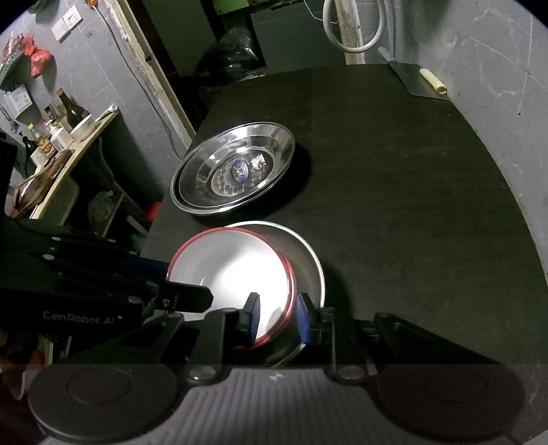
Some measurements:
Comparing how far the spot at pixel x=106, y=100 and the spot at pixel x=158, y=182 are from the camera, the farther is the spot at pixel x=158, y=182.
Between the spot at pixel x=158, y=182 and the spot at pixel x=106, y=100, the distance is fifty-four centimetres.
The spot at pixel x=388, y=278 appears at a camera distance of twenty-one centimetres.
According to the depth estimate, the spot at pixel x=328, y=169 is thirty centimetres from the camera.
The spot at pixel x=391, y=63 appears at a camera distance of forty-four centimetres.
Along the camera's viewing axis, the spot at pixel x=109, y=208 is one hundred three centimetres out.
